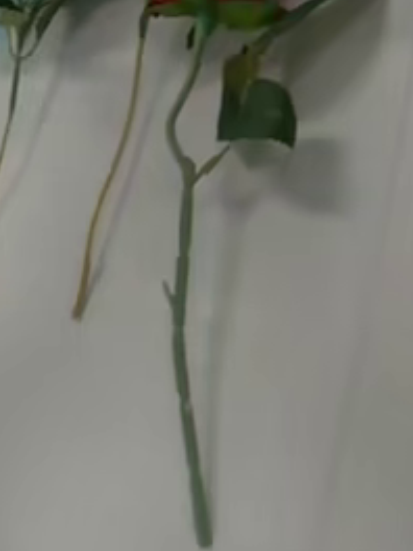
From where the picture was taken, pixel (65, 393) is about 44.4 centimetres away.
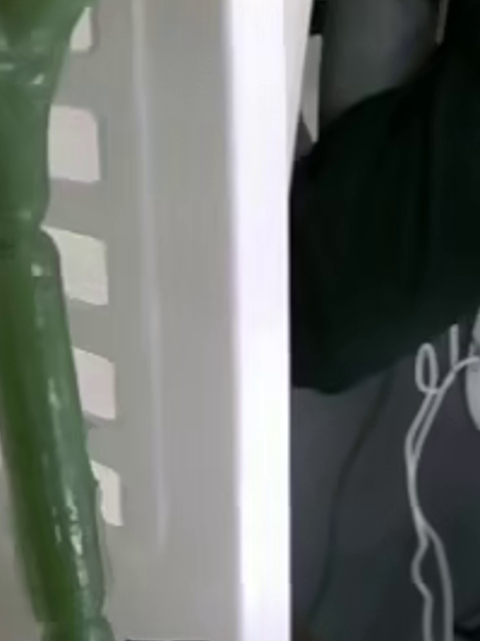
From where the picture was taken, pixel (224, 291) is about 16.8 centimetres away.
